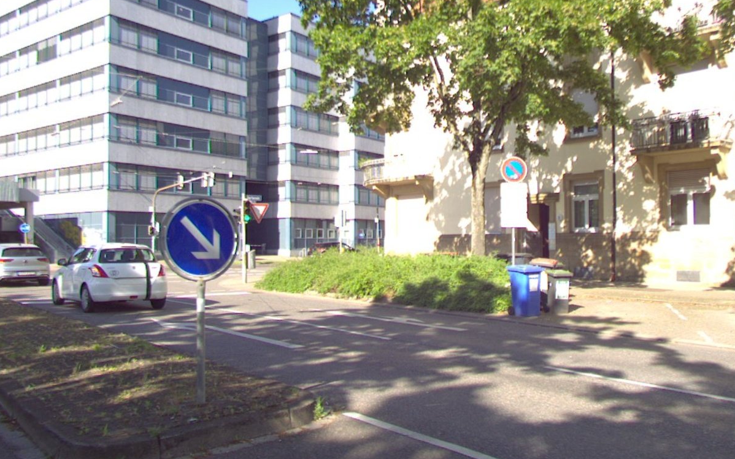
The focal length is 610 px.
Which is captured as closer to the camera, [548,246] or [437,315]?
[437,315]

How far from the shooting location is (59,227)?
5347 cm

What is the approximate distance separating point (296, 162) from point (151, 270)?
165ft

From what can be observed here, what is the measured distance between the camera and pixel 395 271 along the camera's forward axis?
640 inches

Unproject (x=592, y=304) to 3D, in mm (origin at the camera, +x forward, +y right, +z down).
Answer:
(14756, 5575, 1815)

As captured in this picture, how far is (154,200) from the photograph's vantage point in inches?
2052

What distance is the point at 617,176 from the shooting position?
20527 millimetres

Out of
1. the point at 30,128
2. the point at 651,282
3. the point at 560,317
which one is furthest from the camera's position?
the point at 30,128

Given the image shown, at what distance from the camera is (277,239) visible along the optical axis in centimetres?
6393

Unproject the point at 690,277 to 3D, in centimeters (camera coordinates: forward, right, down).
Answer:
(1865, 1020, 149)

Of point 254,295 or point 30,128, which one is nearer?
point 254,295

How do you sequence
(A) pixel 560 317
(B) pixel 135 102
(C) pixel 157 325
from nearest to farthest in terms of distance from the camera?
(C) pixel 157 325
(A) pixel 560 317
(B) pixel 135 102

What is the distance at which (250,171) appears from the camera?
6344 centimetres

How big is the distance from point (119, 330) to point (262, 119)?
2181 inches

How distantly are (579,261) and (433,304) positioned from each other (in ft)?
31.0

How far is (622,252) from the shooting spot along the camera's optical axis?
20.3 metres

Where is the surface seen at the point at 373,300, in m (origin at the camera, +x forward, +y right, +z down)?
(16.21, 0.20, 1.83)

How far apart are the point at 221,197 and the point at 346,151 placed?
1614cm

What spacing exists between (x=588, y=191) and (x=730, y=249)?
5.58 meters

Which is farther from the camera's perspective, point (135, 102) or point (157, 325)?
point (135, 102)

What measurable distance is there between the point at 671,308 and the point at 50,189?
5363 centimetres

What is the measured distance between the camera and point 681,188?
62.3 ft

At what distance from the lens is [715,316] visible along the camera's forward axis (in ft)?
39.8
